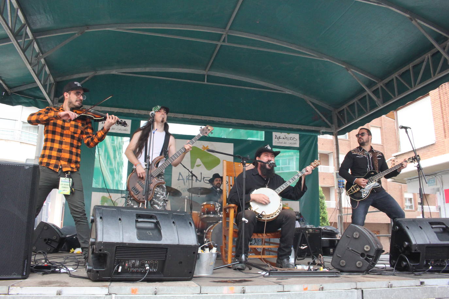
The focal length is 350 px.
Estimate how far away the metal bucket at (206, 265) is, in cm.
313.3
